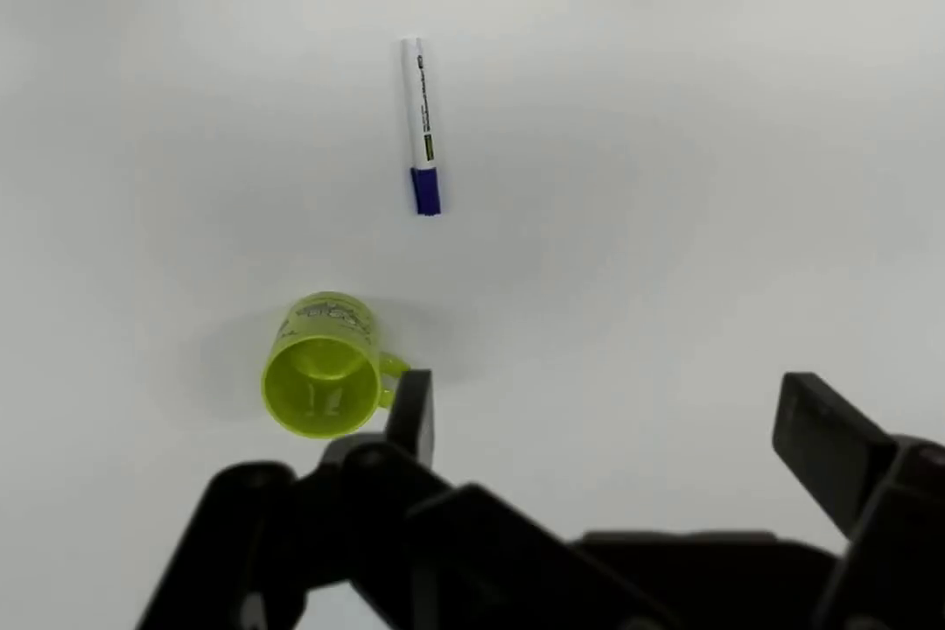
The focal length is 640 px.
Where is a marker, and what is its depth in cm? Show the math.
Position in the image: (424, 173)
Opposite edges: (410, 37), (427, 215)
Apparent span = sqrt((427 - 410)^2 + (215 - 37)^2) = 179 px
Physical span: about 13.3 cm
Depth = focal length * physical span / apparent span = 640 * 13.3 / 179 = 47.6 cm
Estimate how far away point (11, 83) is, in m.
0.447
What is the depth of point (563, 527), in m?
0.683
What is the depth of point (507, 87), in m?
0.506
